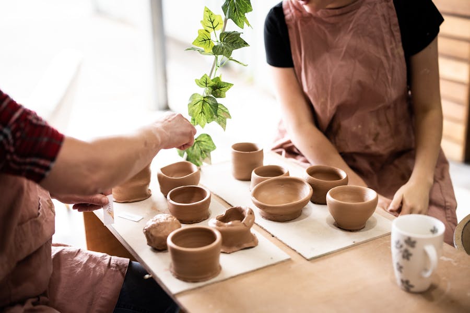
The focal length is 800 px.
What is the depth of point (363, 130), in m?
1.74
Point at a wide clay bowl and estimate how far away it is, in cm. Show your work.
Pixel: (281, 197)
Edge pixels: (253, 202), (312, 192)
Apparent span = √((312 - 253)² + (202 - 192)²) = 60 px
Actual span ≈ 10.8 cm
Distance from the camera = focal length · actual span / apparent span = 800 · 10.8 / 60 = 144.0 cm
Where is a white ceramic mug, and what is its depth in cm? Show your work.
Pixel: (415, 250)
Edge pixels: (411, 291), (419, 214)
Apparent span = √((419 - 411)² + (291 - 214)²) = 77 px
Actual span ≈ 11.6 cm
Distance from the camera = focal length · actual span / apparent span = 800 · 11.6 / 77 = 120.5 cm
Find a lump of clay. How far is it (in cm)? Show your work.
Pixel: (160, 230)
Edge pixels: (149, 245), (171, 215)
Apparent span = √((171 - 149)² + (245 - 215)²) = 37 px
Actual span ≈ 6.1 cm
Distance from the camera = focal length · actual span / apparent span = 800 · 6.1 / 37 = 131.9 cm
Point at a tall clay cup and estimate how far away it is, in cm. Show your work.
Pixel: (195, 253)
Edge pixels: (192, 281), (197, 226)
Apparent span = √((197 - 192)² + (281 - 226)²) = 55 px
Actual span ≈ 8.7 cm
Distance from the camera = focal length · actual span / apparent span = 800 · 8.7 / 55 = 126.5 cm
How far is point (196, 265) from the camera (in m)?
1.23
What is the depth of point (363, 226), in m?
1.38
